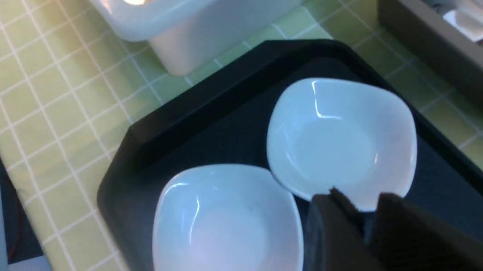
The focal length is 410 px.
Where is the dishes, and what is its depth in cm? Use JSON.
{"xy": [225, 218], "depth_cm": 37.7}
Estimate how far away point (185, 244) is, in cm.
36.9
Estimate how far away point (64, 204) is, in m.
0.409
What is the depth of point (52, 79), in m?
0.475
